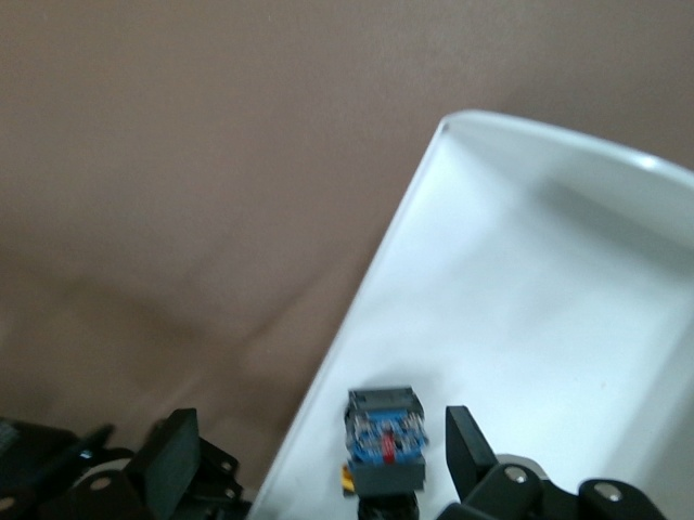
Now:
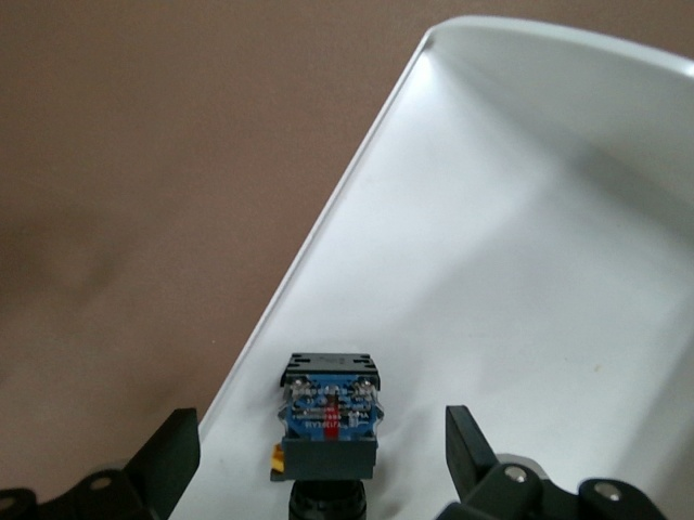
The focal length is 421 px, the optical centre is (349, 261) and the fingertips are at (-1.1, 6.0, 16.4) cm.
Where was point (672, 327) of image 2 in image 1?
[660, 336]
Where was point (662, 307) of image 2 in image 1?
[649, 322]
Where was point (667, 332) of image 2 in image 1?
[655, 340]
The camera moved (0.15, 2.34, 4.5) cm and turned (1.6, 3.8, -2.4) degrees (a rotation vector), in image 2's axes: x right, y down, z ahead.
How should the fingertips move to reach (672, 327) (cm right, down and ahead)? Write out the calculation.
Same point in image 1: (660, 336)
Lens distortion: small
Corrected for the turn = (660, 336) rotated by (-1.6, -3.8, 2.4) degrees = (617, 356)
Shift in x = 617 − 672 = -55 px
Pixels from centre = 617 − 349 = 268 px
Depth = (focal length × move right − pixels from centre × move ahead) / shift = (421 × 0.15 − 268 × 4.5) / (-55) = (63.15 − 1206) / (-55) = -1142.85 / (-55) = 20.8 cm
Right of the camera ≈ 16.2 cm
Down from the camera ≈ 3.3 cm
Offset = (right, down, depth) − fingertips = (16.2, 3.3, 20.8) − (-1.1, 6.0, 16.4) = (17.3, -2.7, 4.4) cm
Between the fingers? no
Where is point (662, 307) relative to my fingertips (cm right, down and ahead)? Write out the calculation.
Same point in image 1: (649, 322)
Lens distortion: small
Corrected for the turn = (649, 322) rotated by (-1.6, -3.8, 2.4) degrees = (607, 343)
Shift in x = 607 − 662 = -55 px
Pixels from centre = 607 − 349 = 258 px
Depth = (focal length × move right − pixels from centre × move ahead) / shift = (421 × 0.15 − 258 × 4.5) / (-55) = (63.15 − 1161) / (-55) = -1097.85 / (-55) = 20.0 cm
Right of the camera = (x − centre x) × depth / focal length = (662 − 349) × 20.0 / 421 = 14.9 cm
Down from the camera = (y − centre y) × depth / focal length = (307 − 261) × 20.0 / 421 = 2.2 cm
Offset = (right, down, depth) − fingertips = (14.9, 2.2, 20.0) − (-1.1, 6.0, 16.4) = (16.0, -3.8, 3.6) cm
Between the fingers? no
